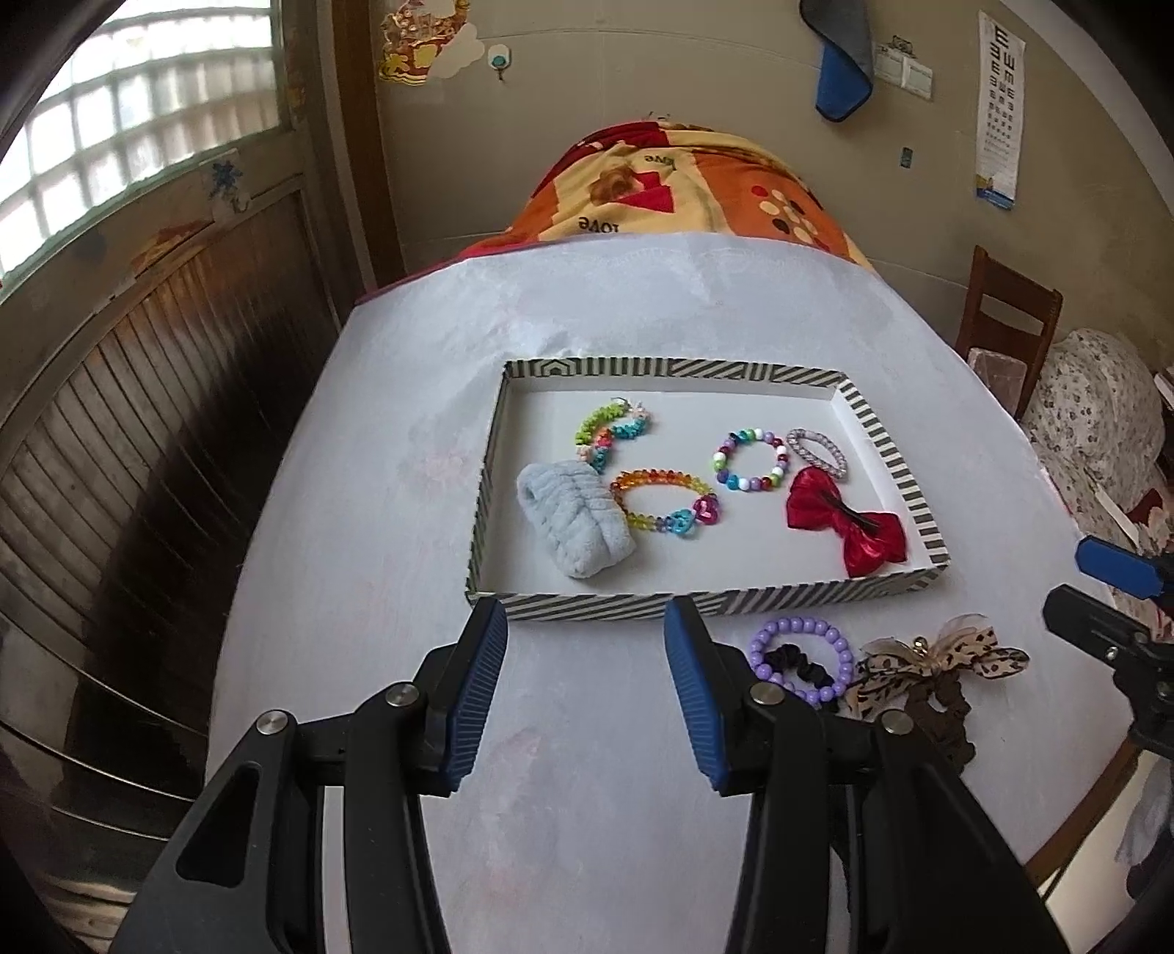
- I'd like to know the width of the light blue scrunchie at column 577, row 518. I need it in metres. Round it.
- I'd put it at 0.05 metres.
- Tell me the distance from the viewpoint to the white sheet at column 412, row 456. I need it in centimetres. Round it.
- The white sheet at column 412, row 456 sits about 36 centimetres away.
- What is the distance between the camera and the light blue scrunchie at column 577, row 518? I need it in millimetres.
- 273 millimetres or so.
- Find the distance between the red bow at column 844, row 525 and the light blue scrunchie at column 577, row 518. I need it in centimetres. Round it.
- That's roughly 20 centimetres.
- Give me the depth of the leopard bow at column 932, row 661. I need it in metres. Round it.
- Around 0.22 metres.
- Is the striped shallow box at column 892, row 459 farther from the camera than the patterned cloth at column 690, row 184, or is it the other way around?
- Farther: the patterned cloth
